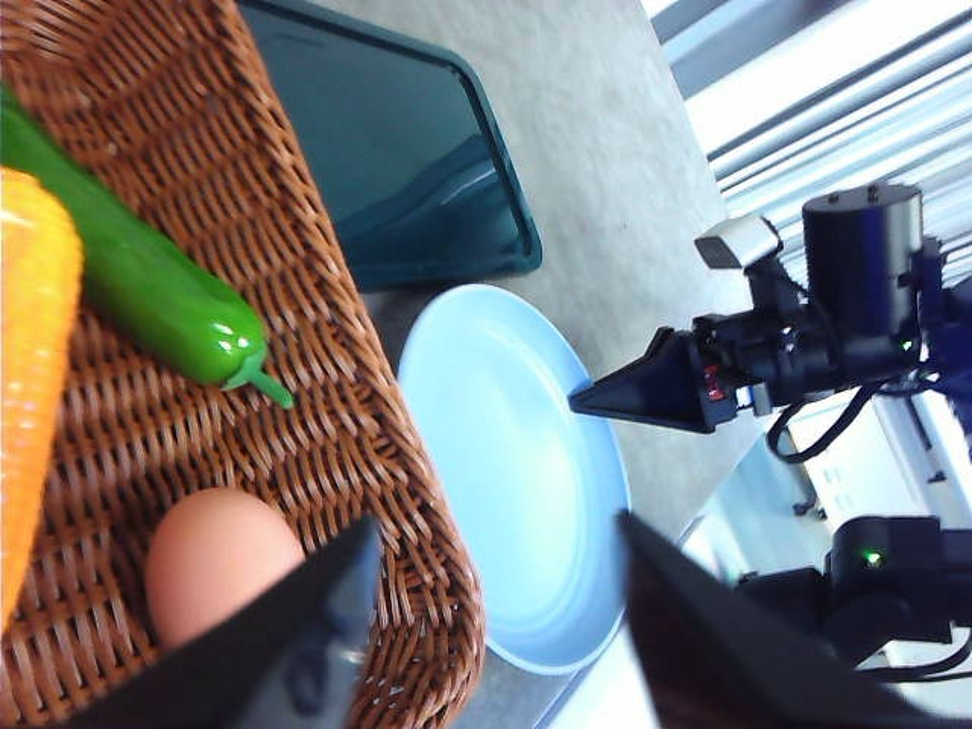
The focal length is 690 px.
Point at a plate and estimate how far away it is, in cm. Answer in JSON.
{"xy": [517, 471], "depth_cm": 39.1}
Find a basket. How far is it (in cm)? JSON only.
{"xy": [357, 410], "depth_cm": 24.4}
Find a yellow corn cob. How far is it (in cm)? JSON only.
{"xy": [38, 365], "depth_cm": 17.0}
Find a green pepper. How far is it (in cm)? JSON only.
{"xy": [154, 296], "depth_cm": 21.4}
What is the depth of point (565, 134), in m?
0.614
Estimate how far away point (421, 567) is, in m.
0.244
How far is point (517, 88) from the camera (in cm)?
56.5
